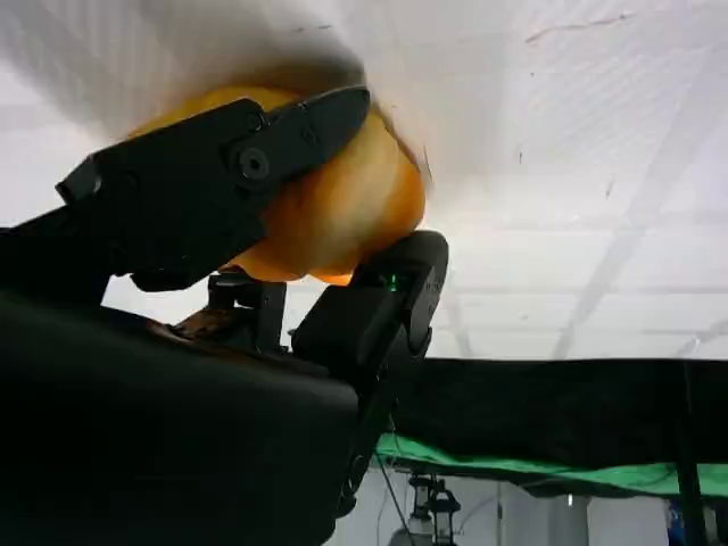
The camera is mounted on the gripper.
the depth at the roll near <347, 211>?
12.0 cm
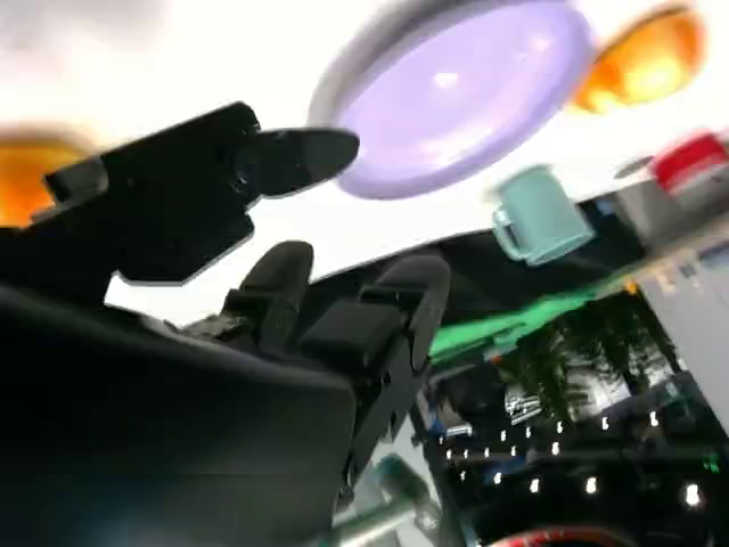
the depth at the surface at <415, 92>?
30.5 cm
